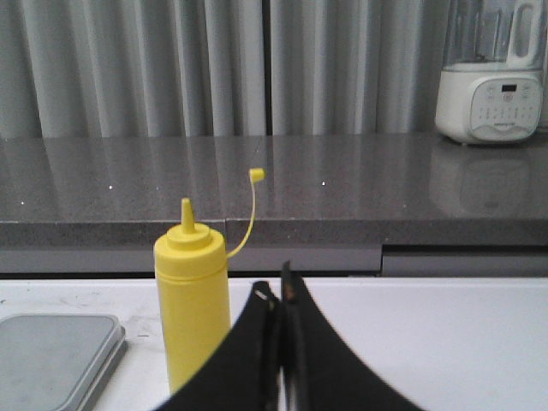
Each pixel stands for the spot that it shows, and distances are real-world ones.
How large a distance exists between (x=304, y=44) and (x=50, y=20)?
2.255 ft

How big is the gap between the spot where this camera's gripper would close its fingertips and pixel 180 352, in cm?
29.0

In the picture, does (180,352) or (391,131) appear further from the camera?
(391,131)

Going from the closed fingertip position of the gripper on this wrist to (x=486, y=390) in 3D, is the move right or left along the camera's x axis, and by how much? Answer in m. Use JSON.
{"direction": "right", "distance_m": 0.206}

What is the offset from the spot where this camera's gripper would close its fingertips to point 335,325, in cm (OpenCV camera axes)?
(7.5, 12.8, 40.1)

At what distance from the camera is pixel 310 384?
6.7 centimetres

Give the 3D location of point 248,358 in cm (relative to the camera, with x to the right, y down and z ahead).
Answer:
(-0.4, 2.9, 7.5)

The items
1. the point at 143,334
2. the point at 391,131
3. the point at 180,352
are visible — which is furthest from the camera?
the point at 391,131

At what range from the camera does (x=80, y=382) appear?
39.2cm

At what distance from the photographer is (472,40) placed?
0.997 meters

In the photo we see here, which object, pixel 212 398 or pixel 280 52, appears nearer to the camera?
pixel 212 398

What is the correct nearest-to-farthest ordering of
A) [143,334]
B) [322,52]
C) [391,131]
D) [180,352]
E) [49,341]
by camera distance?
[180,352] < [49,341] < [143,334] < [322,52] < [391,131]

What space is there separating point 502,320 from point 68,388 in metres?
0.483

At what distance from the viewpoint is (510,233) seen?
582 millimetres

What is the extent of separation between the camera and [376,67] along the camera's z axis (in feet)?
3.750

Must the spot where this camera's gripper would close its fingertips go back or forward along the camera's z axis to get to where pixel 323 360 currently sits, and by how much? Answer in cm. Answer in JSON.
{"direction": "back", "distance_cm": 4.3}

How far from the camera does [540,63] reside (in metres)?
0.891

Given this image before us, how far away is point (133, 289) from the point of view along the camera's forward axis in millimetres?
614

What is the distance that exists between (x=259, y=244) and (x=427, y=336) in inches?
9.83

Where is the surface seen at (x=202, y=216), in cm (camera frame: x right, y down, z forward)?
(-10.1, 3.0, 61.6)

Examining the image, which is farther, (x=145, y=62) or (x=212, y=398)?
(x=145, y=62)

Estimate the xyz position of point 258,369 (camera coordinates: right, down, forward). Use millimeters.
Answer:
(-2, 29, 72)

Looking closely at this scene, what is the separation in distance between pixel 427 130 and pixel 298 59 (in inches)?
16.66

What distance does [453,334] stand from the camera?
1.624ft

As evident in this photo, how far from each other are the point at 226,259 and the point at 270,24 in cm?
90.4

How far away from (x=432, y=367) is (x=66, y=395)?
0.357 meters

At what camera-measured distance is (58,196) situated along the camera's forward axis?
718 mm
